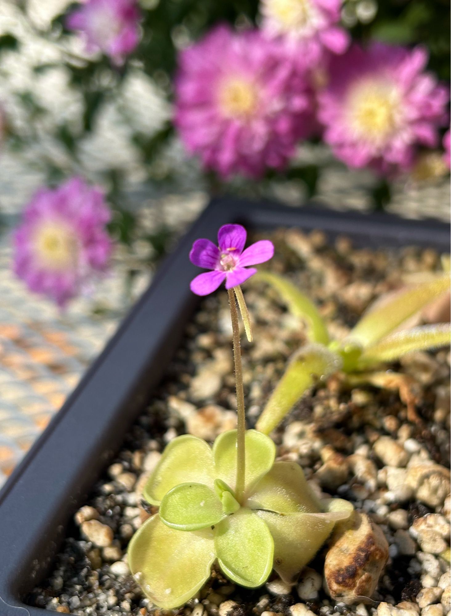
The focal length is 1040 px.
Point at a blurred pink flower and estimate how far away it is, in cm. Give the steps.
Location: (241, 102)
Opposite edges: (209, 33), (271, 167)
Apparent span = √((271 − 209)² + (167 − 33)²) = 148 px
Real span ≈ 5.5 cm
Depth = focal length × real span ÷ apparent span = 1040 × 5.5 ÷ 148 = 38.6 cm
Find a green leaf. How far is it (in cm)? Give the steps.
Location: (297, 538)
Opposite edges: (274, 568), (332, 512)
Apparent span = √((332 − 274)² + (568 − 512)²) = 81 px
Real span ≈ 1.9 cm
Depth = focal length × real span ÷ apparent span = 1040 × 1.9 ÷ 81 = 24.4 cm
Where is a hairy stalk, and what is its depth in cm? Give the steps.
Location: (238, 401)
Opposite edges: (231, 289), (240, 501)
Apparent span = √((240 − 231)² + (501 − 289)²) = 212 px
Real span ≈ 5.0 cm
Depth = focal length × real span ÷ apparent span = 1040 × 5.0 ÷ 212 = 24.5 cm
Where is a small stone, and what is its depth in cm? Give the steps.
Location: (390, 452)
Opposite edges: (375, 441), (406, 463)
Apparent span = √((406 − 375)² + (463 − 441)²) = 38 px
Real span ≈ 1.0 cm
Depth = focal length × real span ÷ apparent span = 1040 × 1.0 ÷ 38 = 27.4 cm
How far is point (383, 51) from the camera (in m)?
0.375
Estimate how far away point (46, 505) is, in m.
0.264
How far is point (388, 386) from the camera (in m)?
0.307
